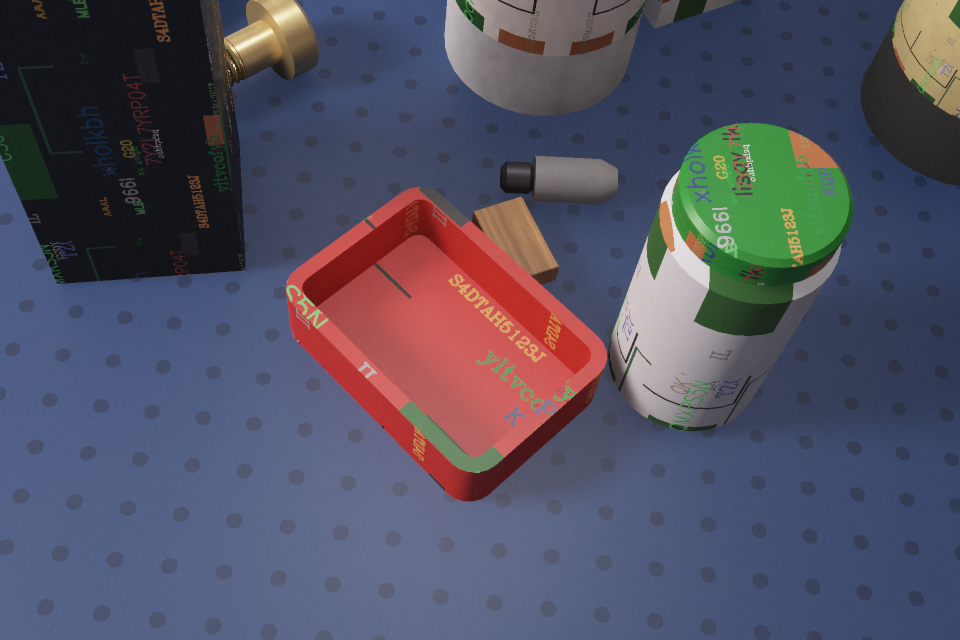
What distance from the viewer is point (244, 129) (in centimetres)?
52.9

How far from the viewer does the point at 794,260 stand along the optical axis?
0.37 m

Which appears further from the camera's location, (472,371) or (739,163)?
(472,371)

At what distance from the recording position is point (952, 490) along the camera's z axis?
47.0 cm

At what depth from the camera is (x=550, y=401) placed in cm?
44.3

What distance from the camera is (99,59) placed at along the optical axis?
1.232 ft

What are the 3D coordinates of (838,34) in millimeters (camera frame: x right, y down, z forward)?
(174, -139, 585)

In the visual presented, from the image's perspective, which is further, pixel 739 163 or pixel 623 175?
pixel 623 175

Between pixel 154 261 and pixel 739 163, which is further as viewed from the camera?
pixel 154 261

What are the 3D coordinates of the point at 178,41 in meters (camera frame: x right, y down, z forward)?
(-0.094, -0.086, 0.373)

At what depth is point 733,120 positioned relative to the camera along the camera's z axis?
554 mm

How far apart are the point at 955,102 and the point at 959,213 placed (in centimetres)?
5.6

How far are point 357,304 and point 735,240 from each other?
175 millimetres

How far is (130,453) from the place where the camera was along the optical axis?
17.75 inches

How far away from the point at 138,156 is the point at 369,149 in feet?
0.43

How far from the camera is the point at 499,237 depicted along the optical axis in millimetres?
498

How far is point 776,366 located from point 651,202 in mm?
91
